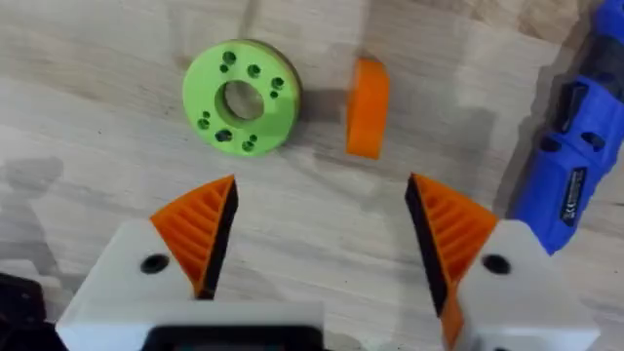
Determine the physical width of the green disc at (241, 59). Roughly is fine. It's about 9 cm across.
